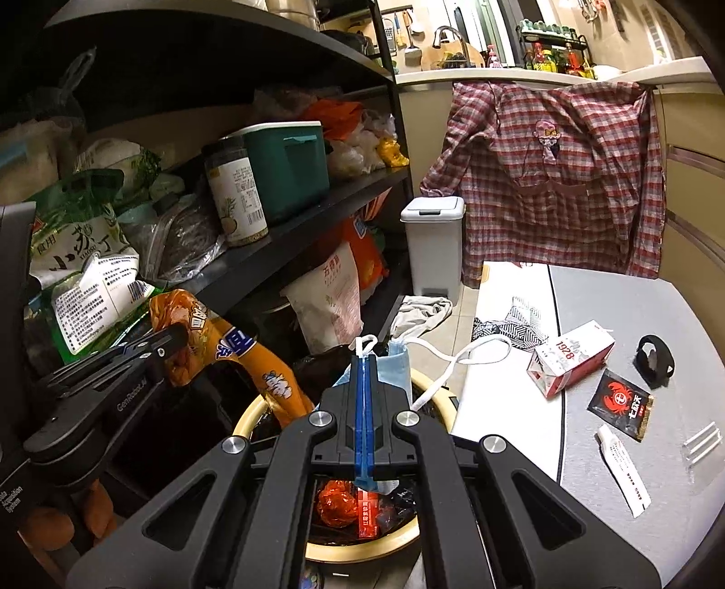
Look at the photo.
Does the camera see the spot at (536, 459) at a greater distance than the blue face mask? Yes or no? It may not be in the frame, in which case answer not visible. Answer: Yes
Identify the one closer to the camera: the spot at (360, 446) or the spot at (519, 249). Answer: The spot at (360, 446), by the look of it.
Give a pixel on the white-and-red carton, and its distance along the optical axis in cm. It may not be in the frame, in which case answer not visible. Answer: (571, 362), 23.2 centimeters
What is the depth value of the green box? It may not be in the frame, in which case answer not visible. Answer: Approximately 41.1 centimeters.
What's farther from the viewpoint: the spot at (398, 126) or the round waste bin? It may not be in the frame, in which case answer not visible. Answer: The spot at (398, 126) is farther.
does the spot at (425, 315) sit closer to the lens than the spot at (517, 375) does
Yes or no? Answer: No
